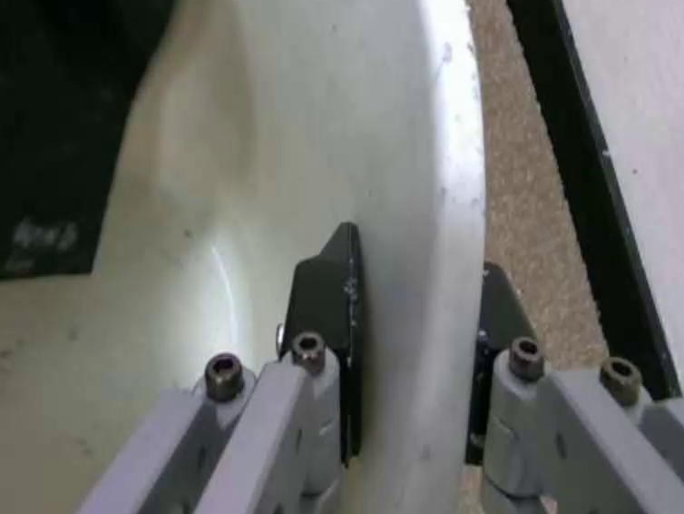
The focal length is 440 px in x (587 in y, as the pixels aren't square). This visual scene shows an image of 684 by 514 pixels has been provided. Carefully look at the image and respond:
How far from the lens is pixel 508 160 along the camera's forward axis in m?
0.39

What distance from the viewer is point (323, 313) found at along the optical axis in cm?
10.6

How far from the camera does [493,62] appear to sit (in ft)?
1.30

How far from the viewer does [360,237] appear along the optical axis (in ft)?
0.43
